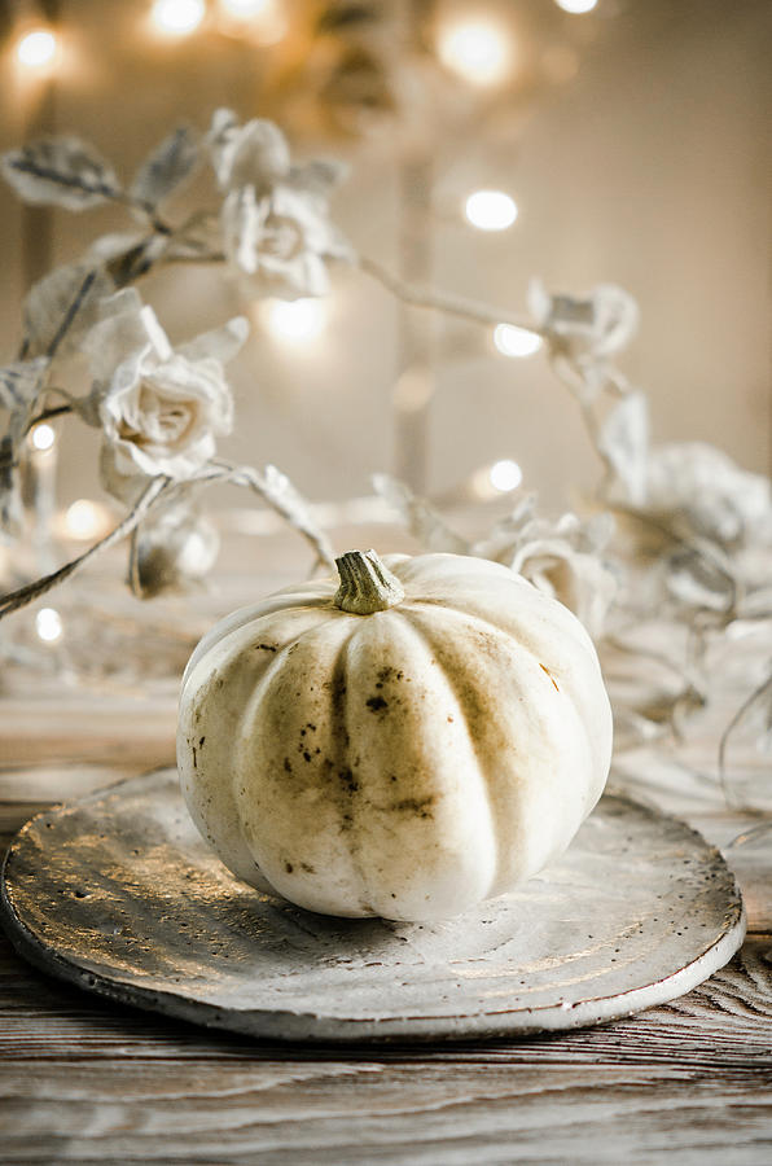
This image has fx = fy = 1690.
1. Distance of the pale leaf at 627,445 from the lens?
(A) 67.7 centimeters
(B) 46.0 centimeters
A
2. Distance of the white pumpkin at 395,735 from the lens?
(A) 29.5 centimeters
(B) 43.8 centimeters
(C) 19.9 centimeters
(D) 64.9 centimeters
B
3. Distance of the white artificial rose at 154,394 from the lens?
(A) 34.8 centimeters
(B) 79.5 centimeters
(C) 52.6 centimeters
C
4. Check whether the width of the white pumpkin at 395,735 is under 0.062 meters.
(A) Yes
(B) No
B
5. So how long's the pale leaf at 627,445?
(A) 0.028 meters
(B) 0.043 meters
B
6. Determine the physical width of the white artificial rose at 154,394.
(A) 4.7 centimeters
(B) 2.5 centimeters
A
